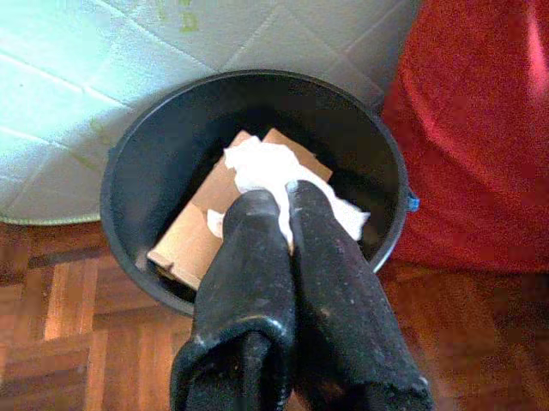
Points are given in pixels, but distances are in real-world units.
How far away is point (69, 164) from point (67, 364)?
31.1cm

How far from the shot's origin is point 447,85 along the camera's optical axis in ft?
1.049

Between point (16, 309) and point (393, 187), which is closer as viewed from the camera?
point (393, 187)

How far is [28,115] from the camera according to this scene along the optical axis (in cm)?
40.6

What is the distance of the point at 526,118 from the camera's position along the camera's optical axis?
0.987 feet

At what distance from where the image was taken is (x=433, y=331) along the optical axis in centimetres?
51.5

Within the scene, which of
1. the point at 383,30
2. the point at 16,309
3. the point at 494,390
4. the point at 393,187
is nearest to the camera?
the point at 393,187

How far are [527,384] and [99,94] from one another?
0.668m

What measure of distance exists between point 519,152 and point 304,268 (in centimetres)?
35.4

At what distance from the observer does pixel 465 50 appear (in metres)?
0.291

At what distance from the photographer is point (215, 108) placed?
0.429m

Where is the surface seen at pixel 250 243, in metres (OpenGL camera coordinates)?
(-0.004, -0.008, -0.063)

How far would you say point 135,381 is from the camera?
521mm

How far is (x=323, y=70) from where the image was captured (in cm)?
43.3

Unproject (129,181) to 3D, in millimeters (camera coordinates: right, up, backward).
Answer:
(-156, 22, -375)

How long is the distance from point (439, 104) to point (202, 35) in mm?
250

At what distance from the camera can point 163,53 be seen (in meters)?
0.371

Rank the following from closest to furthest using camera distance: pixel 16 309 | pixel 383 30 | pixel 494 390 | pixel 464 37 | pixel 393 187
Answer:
pixel 464 37
pixel 393 187
pixel 383 30
pixel 494 390
pixel 16 309

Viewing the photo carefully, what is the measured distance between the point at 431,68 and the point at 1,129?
1.593 feet

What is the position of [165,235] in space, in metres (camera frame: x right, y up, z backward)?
(-0.131, -0.041, -0.419)

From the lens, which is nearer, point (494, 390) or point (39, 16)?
point (39, 16)

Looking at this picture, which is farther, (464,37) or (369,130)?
(369,130)

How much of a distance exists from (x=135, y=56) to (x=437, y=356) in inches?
21.76
